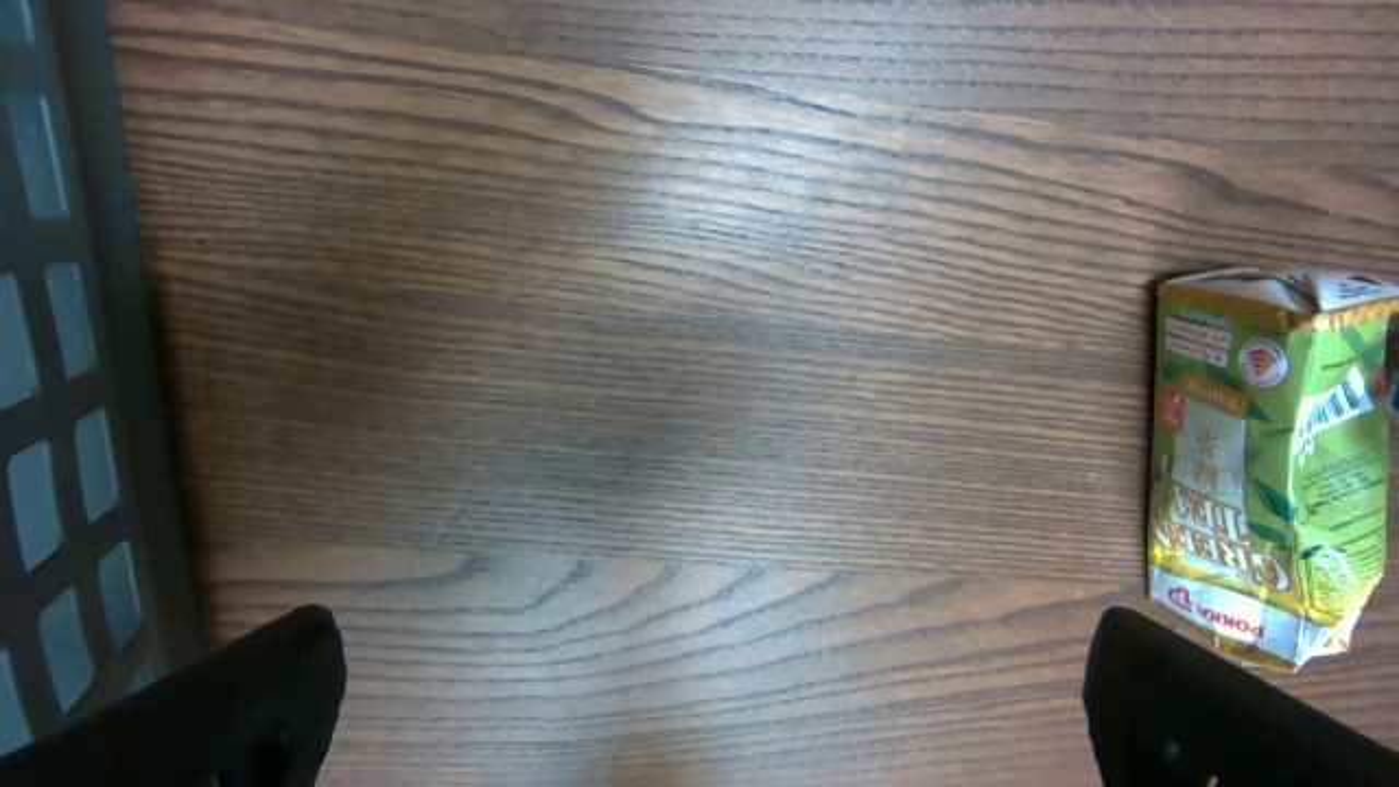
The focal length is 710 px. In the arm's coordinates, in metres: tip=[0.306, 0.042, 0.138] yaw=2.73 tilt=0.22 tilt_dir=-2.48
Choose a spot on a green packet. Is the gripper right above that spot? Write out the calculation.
Green packet: at (1271, 429)
Going straight down, the gripper lands at: (654, 379)
Gap right in the image: about 0.197 m
Gap up in the image: about -0.010 m
Image right, in the arm's axes = (cos(yaw), sin(yaw)) = (cos(2.73), sin(2.73)) = (-0.916, 0.400)
Image up, in the arm's axes = (-sin(yaw), cos(yaw)) = (-0.400, -0.916)
Move = gap right * image right + gap up * image up = 0.197 * (-0.916, 0.400) + (-0.010) * (-0.400, -0.916) = (-0.176, 0.088) m
Goal = tip + move = (0.306, 0.042) + (-0.176, 0.088) = (0.130, 0.130) m
Length of the move = sqrt((-0.176)^2 + 0.088^2) = 0.197 m
Lined up (within 0.02 m)? 0.197 >= 0.02, so no
